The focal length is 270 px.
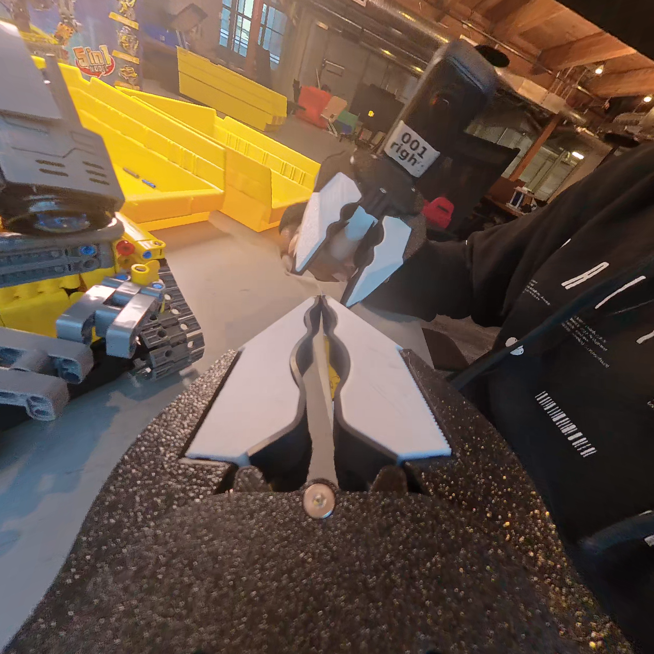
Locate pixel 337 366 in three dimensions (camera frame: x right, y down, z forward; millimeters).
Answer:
(4, 16, 111)

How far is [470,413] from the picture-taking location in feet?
0.24

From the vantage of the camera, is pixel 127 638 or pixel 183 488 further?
pixel 183 488

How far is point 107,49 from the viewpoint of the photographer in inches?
18.31

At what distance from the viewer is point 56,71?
0.326 feet

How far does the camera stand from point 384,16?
4541mm

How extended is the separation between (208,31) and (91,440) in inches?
78.52

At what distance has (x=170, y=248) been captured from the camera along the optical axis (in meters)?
0.34

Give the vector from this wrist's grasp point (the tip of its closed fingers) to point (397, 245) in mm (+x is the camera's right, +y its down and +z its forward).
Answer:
(50, -43, 41)

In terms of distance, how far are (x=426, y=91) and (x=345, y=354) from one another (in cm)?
19.8

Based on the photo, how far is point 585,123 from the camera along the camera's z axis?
4963 millimetres

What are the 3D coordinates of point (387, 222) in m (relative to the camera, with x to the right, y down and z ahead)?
(0.044, -0.076, 0.201)

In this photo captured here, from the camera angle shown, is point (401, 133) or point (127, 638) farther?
point (401, 133)

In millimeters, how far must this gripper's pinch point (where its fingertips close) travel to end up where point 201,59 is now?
1021

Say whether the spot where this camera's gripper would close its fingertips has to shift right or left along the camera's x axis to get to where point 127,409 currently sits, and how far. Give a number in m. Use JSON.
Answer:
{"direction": "left", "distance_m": 0.134}

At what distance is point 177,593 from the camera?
0.135 ft

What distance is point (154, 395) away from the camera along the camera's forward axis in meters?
0.20

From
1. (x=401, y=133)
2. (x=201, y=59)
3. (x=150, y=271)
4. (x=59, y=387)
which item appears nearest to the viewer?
(x=59, y=387)

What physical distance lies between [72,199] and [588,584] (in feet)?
1.03

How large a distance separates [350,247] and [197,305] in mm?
165

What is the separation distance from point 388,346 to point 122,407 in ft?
0.61

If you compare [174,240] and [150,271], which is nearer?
[150,271]

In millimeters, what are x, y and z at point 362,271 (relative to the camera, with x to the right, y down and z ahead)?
(21, -33, 165)

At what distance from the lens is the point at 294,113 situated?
9.593 ft

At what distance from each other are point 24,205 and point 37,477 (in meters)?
0.14

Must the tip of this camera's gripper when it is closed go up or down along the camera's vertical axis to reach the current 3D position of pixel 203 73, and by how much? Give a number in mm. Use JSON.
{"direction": "up", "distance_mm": 712}

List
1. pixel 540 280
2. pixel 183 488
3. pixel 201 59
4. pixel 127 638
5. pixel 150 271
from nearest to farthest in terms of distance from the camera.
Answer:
pixel 127 638 → pixel 183 488 → pixel 150 271 → pixel 540 280 → pixel 201 59
